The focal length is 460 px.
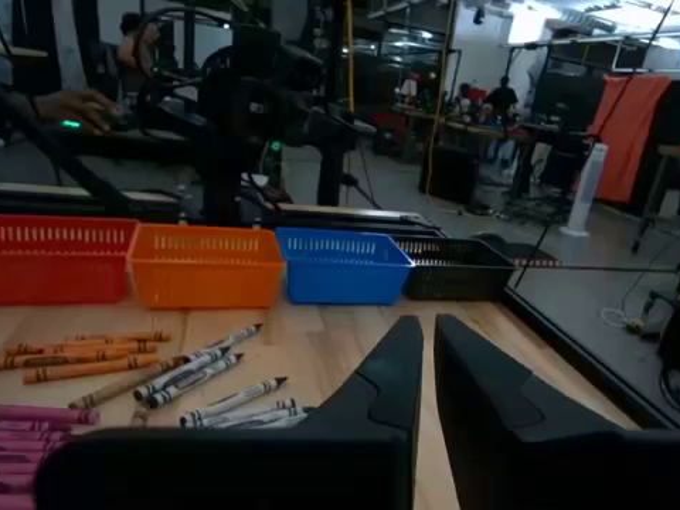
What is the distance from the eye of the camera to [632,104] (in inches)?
171.99

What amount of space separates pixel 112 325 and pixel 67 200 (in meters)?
0.365

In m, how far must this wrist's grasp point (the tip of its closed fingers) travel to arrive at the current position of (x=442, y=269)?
0.456

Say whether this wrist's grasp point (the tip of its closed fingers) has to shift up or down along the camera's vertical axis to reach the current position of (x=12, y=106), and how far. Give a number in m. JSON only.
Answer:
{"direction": "up", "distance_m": 0.208}

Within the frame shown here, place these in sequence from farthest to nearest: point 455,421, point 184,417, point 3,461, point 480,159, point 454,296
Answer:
point 480,159, point 454,296, point 184,417, point 3,461, point 455,421

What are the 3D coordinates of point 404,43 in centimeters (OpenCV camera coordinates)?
(66.3, -215.6, 462.4)

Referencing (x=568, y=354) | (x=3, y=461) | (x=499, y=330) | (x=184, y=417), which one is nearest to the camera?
(x=3, y=461)

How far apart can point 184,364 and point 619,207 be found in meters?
5.231

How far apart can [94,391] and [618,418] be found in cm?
43.8

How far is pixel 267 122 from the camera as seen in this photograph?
1.803 ft

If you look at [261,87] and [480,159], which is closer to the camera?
[261,87]

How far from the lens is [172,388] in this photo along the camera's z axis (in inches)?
14.27

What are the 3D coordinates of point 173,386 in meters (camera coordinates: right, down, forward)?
(-0.128, 0.102, 0.369)

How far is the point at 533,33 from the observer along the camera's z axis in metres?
4.637

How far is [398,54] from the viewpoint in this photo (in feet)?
15.215

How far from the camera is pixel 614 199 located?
4.558 m

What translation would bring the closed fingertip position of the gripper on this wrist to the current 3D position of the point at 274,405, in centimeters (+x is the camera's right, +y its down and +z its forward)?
(-7.1, 9.9, 25.5)

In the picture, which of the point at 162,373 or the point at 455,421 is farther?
the point at 162,373

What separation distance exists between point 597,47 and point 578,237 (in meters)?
2.096

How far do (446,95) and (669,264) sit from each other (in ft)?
8.695

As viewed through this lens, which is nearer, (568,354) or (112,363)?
(112,363)

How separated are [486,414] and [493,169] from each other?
4980 millimetres

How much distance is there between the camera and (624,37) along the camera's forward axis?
4373 mm

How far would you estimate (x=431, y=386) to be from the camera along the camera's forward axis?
41.0cm

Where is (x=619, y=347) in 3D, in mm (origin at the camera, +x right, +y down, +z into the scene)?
(1452, 482, 2246)

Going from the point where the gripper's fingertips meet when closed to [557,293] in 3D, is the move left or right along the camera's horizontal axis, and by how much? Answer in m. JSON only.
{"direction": "right", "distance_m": 1.373}

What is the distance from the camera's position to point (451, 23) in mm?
4579
